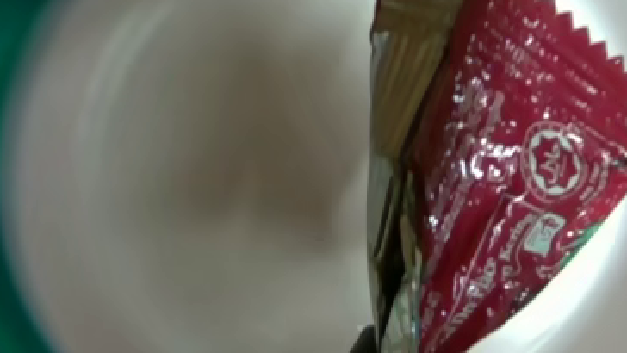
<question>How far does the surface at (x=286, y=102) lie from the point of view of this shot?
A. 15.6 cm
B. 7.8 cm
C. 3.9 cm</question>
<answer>A</answer>
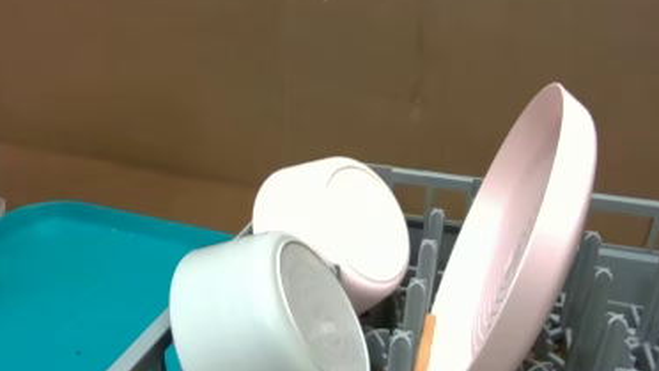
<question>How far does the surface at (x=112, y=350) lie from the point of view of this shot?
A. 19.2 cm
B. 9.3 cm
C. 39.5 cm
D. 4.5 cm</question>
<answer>C</answer>
